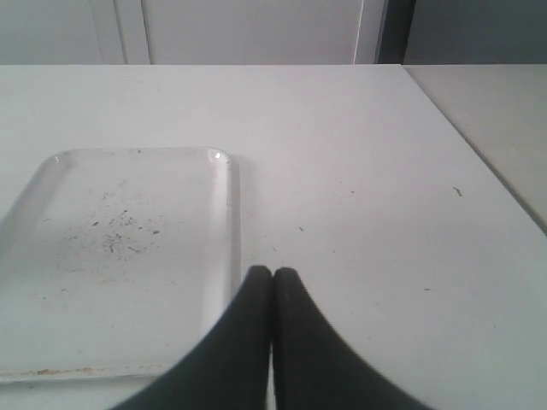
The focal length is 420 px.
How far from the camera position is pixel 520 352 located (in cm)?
28.1

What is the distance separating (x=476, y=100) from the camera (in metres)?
0.61

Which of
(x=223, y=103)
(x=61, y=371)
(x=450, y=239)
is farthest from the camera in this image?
(x=223, y=103)

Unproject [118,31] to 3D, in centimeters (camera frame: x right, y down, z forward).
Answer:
(-39.9, -40.2, 109.7)

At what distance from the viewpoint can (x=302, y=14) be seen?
1092 millimetres

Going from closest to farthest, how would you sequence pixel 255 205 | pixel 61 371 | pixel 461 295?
pixel 61 371 < pixel 461 295 < pixel 255 205

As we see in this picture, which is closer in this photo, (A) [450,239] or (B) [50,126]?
(A) [450,239]

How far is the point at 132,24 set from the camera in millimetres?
1089

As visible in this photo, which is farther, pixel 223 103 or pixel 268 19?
pixel 268 19

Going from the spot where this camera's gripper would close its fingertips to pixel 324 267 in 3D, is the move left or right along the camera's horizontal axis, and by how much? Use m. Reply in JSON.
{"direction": "right", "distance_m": 0.042}

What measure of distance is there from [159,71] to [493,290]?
1.851 feet

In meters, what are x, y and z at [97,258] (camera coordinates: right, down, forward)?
(-0.142, 0.058, 0.343)

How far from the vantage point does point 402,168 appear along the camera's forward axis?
45.9cm

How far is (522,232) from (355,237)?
5.87 inches

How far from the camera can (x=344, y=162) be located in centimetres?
46.7

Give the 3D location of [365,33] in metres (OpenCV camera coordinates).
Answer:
(0.246, -0.407, 1.127)

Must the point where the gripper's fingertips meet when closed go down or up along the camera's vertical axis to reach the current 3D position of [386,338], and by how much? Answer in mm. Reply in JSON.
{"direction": "down", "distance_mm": 72}

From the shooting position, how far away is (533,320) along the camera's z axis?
30.2 centimetres

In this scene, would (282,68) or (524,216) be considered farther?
(282,68)

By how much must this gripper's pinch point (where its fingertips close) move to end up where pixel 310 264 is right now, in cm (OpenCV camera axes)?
(3.1, 3.1, 22.2)

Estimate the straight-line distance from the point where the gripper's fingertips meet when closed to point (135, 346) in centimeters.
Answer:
19.8

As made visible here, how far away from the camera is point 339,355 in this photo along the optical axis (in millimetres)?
75

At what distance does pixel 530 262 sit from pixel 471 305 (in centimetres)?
7.8

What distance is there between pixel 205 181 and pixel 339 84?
0.32m

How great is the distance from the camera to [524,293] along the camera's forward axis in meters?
0.32

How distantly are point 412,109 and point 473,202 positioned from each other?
20.3 centimetres

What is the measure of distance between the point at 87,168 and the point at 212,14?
765 mm
